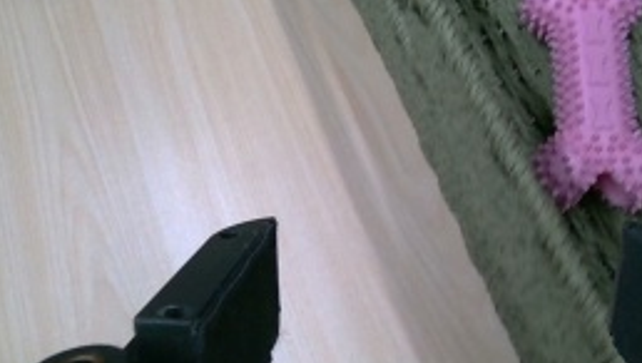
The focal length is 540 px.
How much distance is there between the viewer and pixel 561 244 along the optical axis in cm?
13.4

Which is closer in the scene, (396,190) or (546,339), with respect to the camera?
(546,339)

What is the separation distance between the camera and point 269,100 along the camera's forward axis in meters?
0.293

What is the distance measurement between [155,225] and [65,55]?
12.4cm

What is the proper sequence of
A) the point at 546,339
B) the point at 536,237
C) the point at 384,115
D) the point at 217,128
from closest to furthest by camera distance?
the point at 536,237
the point at 546,339
the point at 384,115
the point at 217,128

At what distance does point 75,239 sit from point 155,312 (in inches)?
9.66

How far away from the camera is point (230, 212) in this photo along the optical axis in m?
0.277

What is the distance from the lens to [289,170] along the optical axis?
0.907 feet

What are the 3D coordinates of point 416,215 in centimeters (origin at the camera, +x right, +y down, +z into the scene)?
(4.6, 1.6, 25.2)

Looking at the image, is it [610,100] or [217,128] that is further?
[217,128]

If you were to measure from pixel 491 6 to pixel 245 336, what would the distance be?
0.245m

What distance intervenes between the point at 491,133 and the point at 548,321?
66 millimetres

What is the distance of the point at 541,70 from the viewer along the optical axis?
10.12 inches

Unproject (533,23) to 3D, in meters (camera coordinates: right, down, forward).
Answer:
(0.100, -0.074, 0.247)

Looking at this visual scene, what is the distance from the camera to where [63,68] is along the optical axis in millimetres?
334

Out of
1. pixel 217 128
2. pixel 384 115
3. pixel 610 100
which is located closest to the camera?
pixel 610 100

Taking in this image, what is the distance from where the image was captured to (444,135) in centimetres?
21.5

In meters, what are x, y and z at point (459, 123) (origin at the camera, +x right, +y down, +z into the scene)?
(0.048, -0.020, 0.185)

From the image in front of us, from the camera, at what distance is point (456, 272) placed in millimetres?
239

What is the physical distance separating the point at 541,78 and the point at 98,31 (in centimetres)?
25.1

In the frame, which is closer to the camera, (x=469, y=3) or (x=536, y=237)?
(x=536, y=237)

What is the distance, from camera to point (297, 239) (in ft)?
0.864

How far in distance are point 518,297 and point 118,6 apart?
282mm
